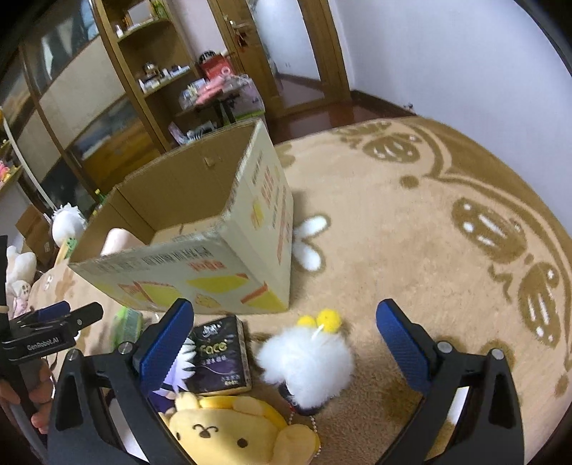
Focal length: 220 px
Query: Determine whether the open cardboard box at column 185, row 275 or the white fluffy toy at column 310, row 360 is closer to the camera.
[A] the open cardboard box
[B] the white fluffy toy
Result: [B]
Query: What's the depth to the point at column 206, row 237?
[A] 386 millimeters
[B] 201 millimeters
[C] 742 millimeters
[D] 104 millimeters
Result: [D]
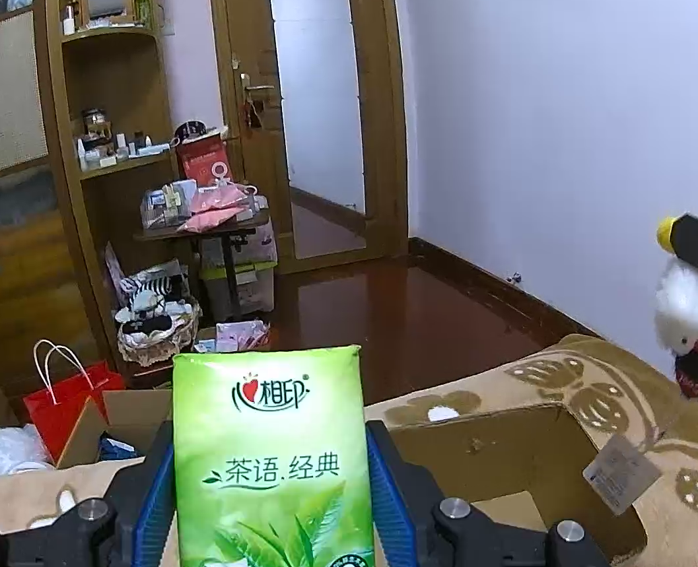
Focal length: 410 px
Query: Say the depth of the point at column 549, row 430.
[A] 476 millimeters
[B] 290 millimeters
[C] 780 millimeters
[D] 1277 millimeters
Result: [B]
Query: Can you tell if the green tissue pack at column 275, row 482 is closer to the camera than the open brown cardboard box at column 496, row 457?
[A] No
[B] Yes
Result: [B]
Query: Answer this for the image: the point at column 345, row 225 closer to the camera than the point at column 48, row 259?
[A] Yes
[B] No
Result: [B]
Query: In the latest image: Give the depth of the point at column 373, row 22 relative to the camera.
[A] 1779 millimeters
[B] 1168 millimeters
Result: [A]
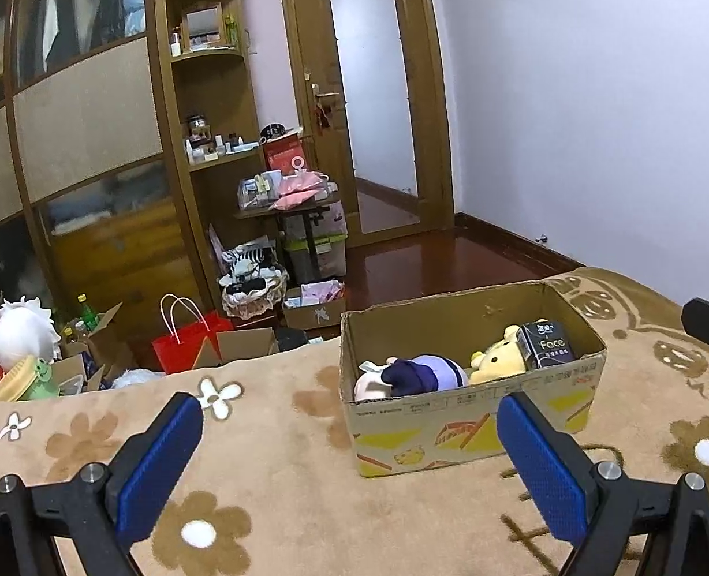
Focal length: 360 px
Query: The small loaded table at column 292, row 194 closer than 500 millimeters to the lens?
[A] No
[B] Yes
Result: [A]
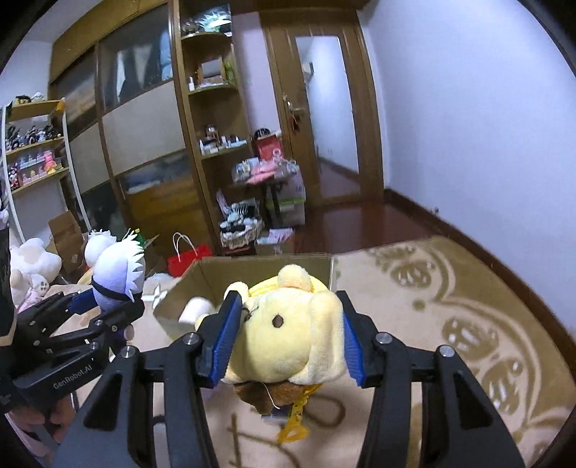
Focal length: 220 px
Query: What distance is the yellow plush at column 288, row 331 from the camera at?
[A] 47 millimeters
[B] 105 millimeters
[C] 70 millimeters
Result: [B]
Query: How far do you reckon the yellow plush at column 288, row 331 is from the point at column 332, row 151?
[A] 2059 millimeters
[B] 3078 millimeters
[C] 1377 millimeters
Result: [A]
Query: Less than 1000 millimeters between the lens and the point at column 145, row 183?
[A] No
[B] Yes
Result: [A]
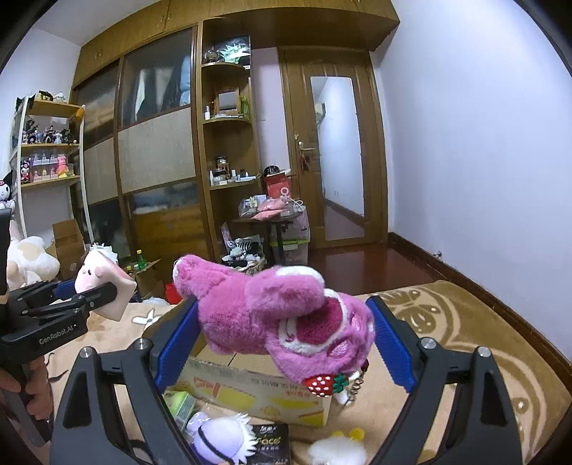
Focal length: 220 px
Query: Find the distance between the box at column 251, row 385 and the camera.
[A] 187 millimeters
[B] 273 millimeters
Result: [A]
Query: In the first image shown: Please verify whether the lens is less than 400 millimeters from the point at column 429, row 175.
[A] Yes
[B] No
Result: [A]
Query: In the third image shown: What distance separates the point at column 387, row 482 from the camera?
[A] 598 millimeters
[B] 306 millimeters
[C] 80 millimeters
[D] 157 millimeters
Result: [B]
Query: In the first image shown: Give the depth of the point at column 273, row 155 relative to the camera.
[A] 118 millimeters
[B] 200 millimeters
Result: [B]
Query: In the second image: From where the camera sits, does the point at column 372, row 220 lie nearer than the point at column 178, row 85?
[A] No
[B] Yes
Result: [A]
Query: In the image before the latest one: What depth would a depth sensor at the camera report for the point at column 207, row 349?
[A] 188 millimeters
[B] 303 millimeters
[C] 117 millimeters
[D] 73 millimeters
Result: [D]
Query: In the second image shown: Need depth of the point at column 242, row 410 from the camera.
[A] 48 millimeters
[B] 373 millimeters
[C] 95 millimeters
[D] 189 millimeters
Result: [C]
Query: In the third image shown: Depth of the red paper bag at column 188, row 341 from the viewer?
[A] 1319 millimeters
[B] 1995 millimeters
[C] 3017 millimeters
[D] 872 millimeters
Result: [D]
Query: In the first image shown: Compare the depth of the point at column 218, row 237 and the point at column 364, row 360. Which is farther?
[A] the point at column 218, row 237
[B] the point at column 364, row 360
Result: [B]
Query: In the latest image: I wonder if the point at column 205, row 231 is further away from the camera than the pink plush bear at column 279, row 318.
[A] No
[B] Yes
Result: [B]
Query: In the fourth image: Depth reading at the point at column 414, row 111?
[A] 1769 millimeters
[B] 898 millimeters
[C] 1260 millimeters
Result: [C]
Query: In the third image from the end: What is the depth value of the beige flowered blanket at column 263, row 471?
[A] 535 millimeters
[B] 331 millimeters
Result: [B]
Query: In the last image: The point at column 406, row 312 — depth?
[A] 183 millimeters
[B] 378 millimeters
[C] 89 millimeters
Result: [B]
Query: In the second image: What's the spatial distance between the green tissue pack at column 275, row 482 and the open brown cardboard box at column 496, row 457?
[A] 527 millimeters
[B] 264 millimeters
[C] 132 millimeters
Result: [B]
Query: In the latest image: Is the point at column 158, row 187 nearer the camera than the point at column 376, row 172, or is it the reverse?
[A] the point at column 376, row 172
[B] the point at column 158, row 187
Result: [B]
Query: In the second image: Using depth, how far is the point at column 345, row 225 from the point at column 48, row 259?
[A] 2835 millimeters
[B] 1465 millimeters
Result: [B]
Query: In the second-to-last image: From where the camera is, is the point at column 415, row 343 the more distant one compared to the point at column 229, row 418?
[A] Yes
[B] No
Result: [A]
